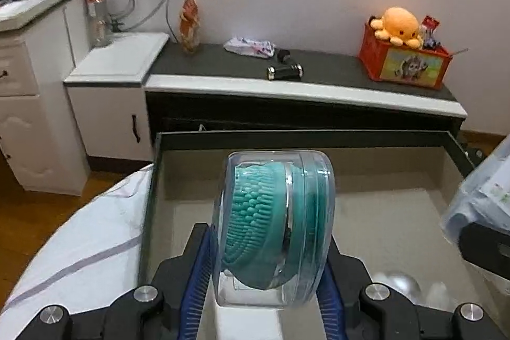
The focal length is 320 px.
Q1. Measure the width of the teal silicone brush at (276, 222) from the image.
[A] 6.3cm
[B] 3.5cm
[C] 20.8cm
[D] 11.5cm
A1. B

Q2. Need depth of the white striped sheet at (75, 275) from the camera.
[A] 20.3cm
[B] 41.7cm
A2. A

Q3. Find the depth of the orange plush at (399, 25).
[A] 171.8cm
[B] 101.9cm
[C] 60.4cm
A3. B

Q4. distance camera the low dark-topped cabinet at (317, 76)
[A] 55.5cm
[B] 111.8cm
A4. B

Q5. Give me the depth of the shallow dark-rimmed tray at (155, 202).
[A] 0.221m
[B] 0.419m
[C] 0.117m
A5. A

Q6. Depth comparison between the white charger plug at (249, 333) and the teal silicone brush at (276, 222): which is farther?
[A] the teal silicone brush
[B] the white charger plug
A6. B

